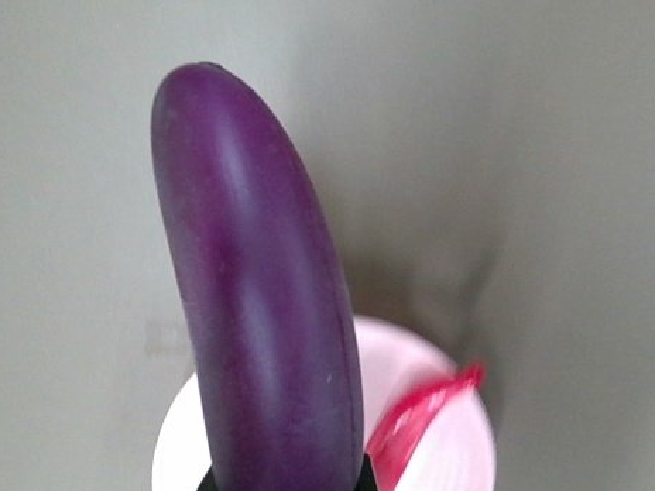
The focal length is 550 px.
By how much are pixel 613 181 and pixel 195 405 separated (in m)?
0.270

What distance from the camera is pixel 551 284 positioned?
318 millimetres

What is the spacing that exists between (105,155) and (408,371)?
20.5 centimetres

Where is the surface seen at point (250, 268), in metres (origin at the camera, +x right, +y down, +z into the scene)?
(-0.015, 0.005, 0.104)

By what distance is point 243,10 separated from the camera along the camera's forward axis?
0.959ft

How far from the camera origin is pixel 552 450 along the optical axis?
333 mm

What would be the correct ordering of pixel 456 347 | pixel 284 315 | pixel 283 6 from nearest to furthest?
pixel 284 315
pixel 283 6
pixel 456 347

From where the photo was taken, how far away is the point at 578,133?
306 millimetres

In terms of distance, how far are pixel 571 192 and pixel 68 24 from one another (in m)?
0.287

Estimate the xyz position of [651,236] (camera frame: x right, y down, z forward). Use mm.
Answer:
(187, -5, 316)

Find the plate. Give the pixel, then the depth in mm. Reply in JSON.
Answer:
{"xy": [456, 462], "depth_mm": 315}

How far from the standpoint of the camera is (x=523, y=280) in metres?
0.317

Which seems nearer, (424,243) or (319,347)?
(319,347)

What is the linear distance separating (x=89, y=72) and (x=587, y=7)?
26.7 cm

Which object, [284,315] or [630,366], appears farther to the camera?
[630,366]

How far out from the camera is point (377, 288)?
31.4cm

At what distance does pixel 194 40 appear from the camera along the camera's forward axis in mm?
293

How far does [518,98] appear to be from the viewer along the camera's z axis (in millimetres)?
303
